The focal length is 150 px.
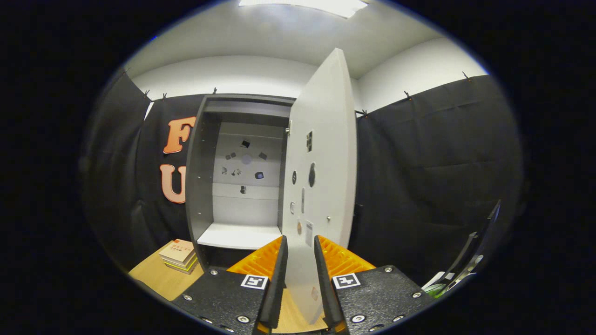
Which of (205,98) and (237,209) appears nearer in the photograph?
(205,98)

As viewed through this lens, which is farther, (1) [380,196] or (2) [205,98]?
(1) [380,196]

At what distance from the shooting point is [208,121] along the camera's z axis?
0.505 m

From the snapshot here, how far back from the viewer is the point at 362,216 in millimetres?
1102

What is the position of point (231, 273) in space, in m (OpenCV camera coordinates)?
(-0.041, 0.068, 0.064)

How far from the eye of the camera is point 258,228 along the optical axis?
689mm

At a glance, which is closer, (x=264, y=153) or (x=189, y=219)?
(x=189, y=219)

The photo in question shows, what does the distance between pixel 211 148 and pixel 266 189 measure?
1.210ft

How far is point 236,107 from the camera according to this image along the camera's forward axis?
464 mm

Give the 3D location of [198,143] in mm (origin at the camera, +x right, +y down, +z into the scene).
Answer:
(-372, -124, 449)

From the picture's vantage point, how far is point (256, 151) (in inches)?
30.47

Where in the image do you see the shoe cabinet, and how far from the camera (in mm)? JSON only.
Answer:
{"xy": [204, 186], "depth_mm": 563}

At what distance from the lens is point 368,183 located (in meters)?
1.107

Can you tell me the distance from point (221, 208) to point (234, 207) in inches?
2.83

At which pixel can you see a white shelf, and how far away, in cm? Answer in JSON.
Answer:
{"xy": [239, 234], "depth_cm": 56.9}

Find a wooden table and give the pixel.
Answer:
(153,277)

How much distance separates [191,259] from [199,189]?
0.477m

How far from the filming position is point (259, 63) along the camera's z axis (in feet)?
3.614

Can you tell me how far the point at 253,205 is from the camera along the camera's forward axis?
748 millimetres

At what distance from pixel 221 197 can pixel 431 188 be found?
114.4cm
